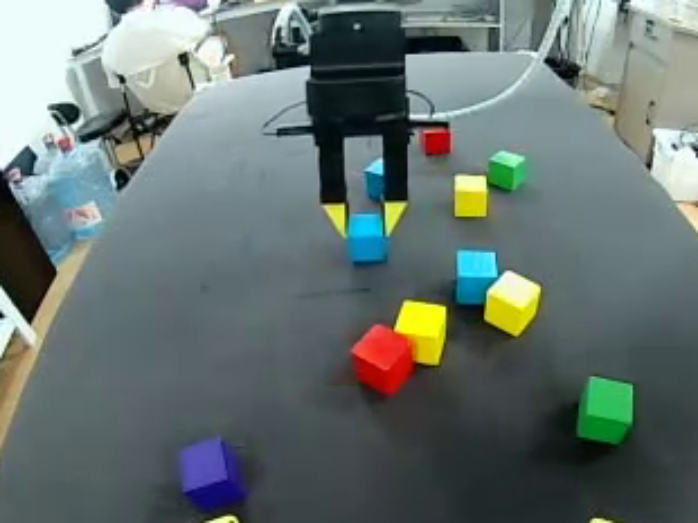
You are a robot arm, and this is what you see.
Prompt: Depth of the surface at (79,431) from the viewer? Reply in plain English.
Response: Roughly 31.8cm.

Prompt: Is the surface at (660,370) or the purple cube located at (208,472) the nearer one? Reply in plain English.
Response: That's the purple cube located at (208,472).

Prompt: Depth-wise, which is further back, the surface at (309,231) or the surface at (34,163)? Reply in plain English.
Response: That's the surface at (34,163).

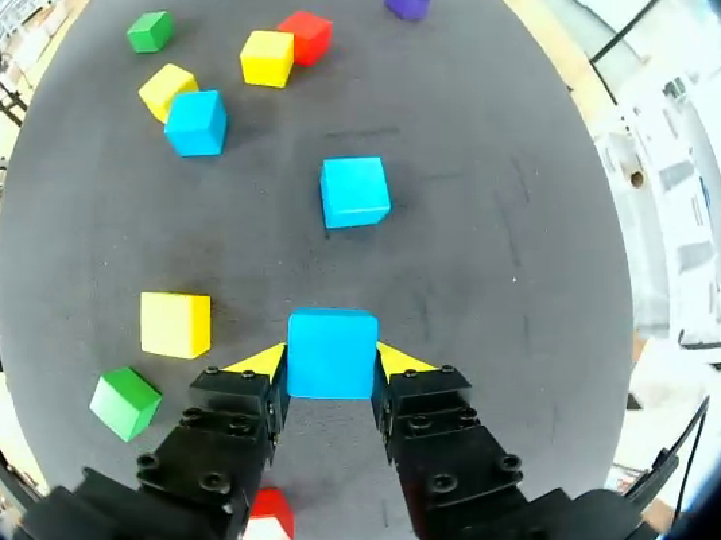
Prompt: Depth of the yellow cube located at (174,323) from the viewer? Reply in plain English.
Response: Roughly 11.1cm.

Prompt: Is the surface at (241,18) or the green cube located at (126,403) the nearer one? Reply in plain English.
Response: That's the green cube located at (126,403).

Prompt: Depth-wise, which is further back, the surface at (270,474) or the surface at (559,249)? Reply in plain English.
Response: That's the surface at (559,249).

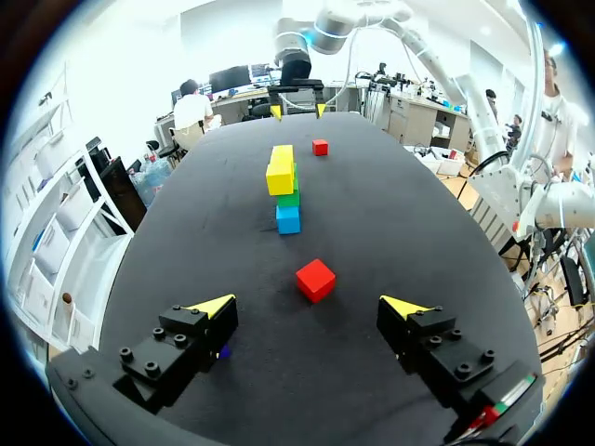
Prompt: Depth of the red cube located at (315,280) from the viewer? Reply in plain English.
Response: Roughly 19.3cm.

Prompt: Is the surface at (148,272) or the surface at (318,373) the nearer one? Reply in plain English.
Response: That's the surface at (318,373).

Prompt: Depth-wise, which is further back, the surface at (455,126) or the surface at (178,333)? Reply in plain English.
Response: That's the surface at (455,126).

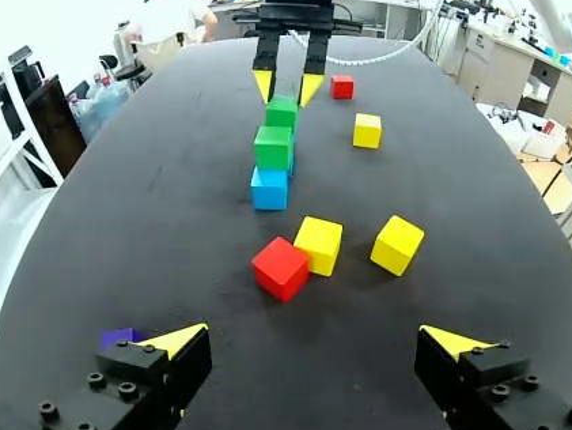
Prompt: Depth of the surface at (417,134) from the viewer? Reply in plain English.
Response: Roughly 35.3cm.

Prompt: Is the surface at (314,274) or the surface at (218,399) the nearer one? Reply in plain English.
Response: That's the surface at (218,399).

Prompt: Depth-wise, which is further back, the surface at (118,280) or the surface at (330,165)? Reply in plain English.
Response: That's the surface at (330,165).

